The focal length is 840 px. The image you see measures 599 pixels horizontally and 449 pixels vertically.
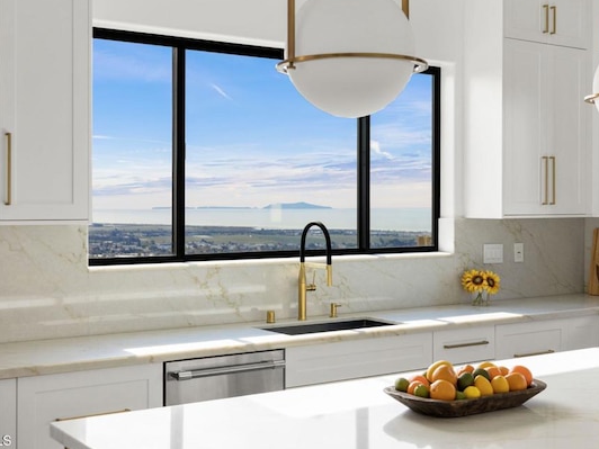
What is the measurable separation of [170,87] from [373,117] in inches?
46.1

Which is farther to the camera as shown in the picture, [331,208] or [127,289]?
[331,208]

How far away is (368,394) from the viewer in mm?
2344

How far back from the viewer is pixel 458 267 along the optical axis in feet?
15.3

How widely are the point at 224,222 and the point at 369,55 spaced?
2489 mm

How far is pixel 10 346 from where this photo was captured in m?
3.27

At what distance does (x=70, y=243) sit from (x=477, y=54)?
2392 mm

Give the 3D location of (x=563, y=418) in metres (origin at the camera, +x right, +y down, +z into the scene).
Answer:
(0.65, 0.48, 2.07)

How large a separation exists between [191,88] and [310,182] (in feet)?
2.59

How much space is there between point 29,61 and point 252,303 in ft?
4.90

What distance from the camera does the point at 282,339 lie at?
337 centimetres

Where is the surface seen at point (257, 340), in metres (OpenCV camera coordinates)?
(-0.17, 0.46, 3.37)

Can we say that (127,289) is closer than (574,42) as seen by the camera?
Yes

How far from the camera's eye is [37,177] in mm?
3131

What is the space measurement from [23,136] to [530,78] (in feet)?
8.78

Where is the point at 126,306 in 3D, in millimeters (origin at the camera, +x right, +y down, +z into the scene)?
(-739, 352, 3634)

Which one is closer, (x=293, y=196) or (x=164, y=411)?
(x=164, y=411)

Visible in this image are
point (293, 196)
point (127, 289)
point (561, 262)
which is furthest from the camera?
point (561, 262)

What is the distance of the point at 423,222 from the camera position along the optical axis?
4717mm

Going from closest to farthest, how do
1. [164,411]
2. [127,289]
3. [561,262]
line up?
[164,411], [127,289], [561,262]

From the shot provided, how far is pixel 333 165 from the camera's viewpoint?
4.41 meters

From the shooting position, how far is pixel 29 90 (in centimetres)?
311

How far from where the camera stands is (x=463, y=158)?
4.68 meters
